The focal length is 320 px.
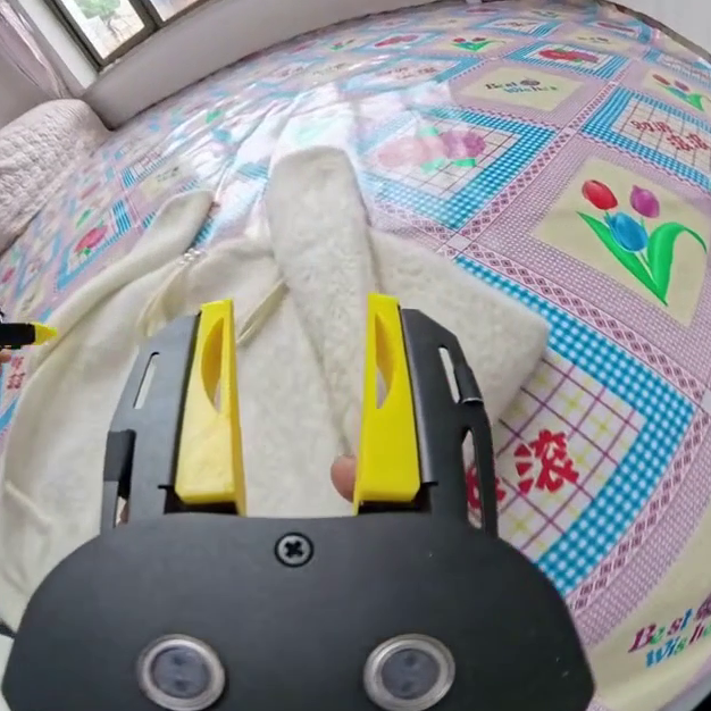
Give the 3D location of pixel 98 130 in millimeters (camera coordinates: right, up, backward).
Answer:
(-1609, 1399, -1263)

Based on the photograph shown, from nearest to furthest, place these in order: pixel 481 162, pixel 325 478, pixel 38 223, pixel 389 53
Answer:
pixel 325 478 < pixel 481 162 < pixel 389 53 < pixel 38 223

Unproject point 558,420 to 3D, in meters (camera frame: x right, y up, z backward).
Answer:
(0.151, -0.052, -0.215)

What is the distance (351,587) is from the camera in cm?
4.6

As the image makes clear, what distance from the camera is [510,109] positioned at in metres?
0.388

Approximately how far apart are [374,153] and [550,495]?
1.515ft

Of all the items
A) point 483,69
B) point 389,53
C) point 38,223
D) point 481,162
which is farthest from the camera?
point 38,223

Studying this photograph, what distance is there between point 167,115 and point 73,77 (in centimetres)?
117.1

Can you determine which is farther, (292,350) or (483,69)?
(483,69)

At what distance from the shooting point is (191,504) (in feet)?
0.198

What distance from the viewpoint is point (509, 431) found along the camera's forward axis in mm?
223

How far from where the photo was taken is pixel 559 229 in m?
0.281

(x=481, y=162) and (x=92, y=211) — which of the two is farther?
(x=92, y=211)

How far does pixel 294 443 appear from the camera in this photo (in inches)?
9.08

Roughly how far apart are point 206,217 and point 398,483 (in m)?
0.500

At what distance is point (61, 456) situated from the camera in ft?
0.875

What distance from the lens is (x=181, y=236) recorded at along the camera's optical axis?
0.390m

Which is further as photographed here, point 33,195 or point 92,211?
point 33,195

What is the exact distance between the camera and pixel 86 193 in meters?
0.837

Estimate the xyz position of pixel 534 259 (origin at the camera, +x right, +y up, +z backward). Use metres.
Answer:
(0.174, 0.085, -0.276)

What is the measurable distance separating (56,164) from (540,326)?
7.362ft

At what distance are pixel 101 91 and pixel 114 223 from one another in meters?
1.684

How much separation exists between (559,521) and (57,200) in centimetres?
199.8
